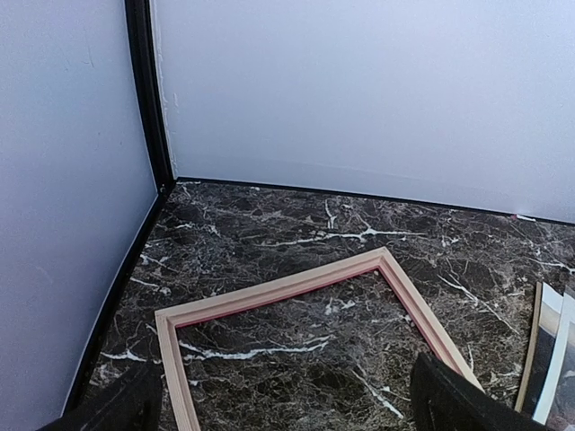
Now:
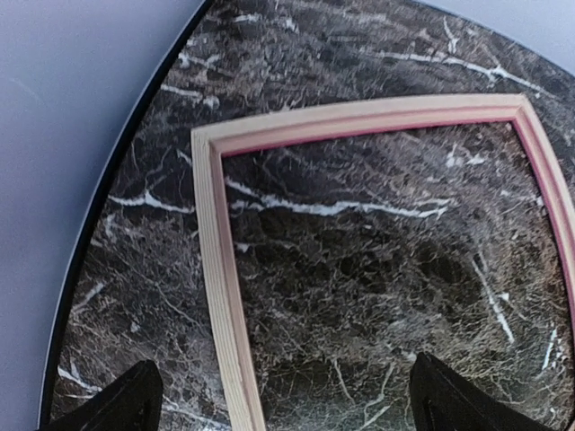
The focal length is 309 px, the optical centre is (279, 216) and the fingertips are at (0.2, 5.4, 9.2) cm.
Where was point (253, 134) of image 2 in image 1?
[194, 312]
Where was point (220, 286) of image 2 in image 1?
[181, 406]
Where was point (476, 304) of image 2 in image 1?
[362, 398]
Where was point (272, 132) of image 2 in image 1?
[206, 310]
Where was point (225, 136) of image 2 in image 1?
[176, 315]
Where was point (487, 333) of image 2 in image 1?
[376, 415]
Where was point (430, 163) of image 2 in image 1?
[313, 315]
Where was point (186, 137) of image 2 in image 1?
[151, 315]
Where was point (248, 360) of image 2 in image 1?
out of view
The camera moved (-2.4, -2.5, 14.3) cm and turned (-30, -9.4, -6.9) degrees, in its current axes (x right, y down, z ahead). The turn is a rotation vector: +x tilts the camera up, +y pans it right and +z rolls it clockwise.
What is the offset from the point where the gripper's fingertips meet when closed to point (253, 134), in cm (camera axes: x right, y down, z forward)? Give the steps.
In image 1: (194, 312)
Lens distortion: small
With the camera's turn undone = (194, 312) rotated by (30, 9.4, 6.9) degrees = (248, 138)
Disparity in x = 248 − 253 = -5 px, too small to triangulate
Depth ≈ 23.5 cm
Right of the camera ≈ -2.0 cm
Down from the camera ≈ -6.4 cm
From the fingertips = (right, down, depth) − fingertips = (-2.0, -6.4, 23.5) − (0.2, 5.4, 9.2) = (-2.2, -11.8, 14.3) cm
Is that point where the fingertips would close? no
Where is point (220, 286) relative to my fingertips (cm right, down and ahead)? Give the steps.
In image 1: (181, 406)
Lens distortion: too large to triangulate
Depth ≈ 20.2 cm
Right of the camera ≈ -4.0 cm
Down from the camera ≈ 4.7 cm
From the fingertips = (right, down, depth) − fingertips = (-4.0, 4.7, 20.2) − (0.2, 5.4, 9.2) = (-4.2, -0.7, 11.0) cm
Is that point where the fingertips would close? no
